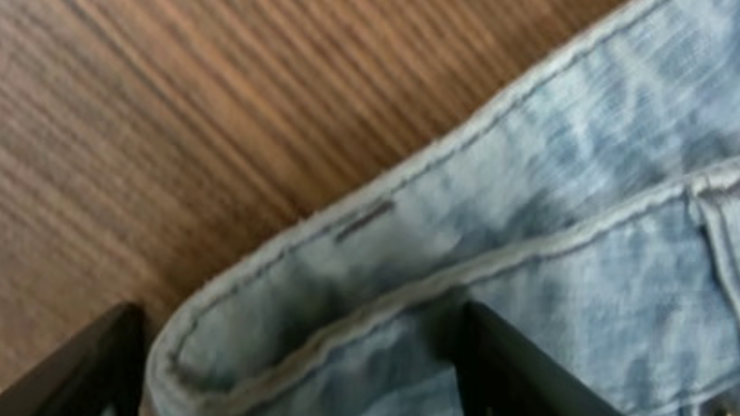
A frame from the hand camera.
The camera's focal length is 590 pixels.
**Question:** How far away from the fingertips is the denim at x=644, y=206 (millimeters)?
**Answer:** Around 69 millimeters

